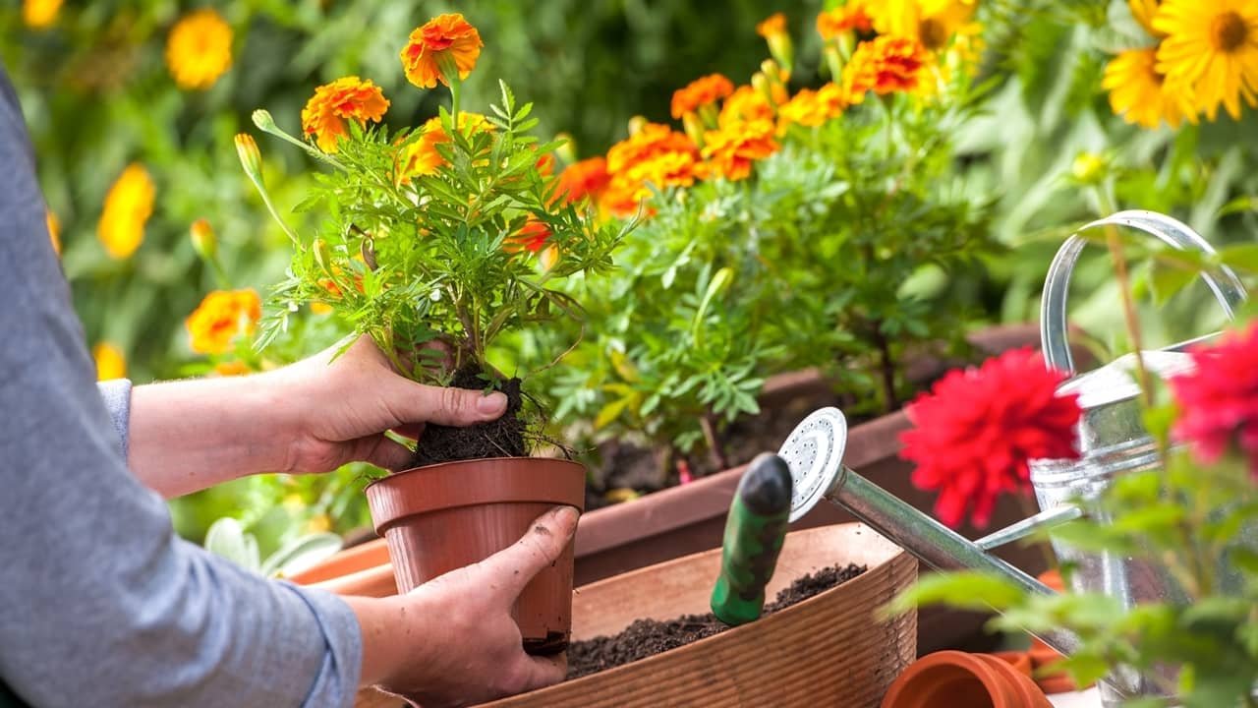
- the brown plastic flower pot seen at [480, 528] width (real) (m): 0.122
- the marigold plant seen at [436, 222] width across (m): 0.207
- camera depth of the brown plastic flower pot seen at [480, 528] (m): 1.146
